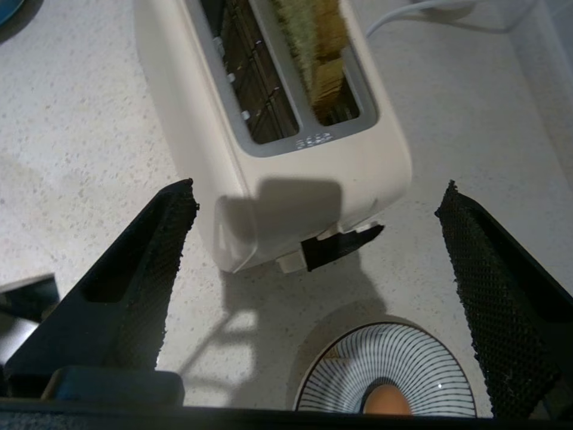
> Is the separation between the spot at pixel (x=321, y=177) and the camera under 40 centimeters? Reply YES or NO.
YES.
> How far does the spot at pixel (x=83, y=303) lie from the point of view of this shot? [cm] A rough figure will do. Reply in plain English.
The camera is separated from the spot at pixel (x=83, y=303) by 8 centimeters.
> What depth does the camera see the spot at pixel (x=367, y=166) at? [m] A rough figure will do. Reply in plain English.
The distance between the lens and the spot at pixel (x=367, y=166) is 0.23 meters.
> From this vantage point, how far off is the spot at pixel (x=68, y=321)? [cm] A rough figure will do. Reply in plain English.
From the viewpoint of this photo, the spot at pixel (x=68, y=321) is 7 centimeters away.
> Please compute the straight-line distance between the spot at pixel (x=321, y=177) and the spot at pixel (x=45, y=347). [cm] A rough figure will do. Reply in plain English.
A straight line from the spot at pixel (x=321, y=177) to the spot at pixel (x=45, y=347) would be 17 centimeters long.
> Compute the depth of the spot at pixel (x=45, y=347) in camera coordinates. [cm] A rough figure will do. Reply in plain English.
From the lens, the spot at pixel (x=45, y=347) is about 7 centimeters away.
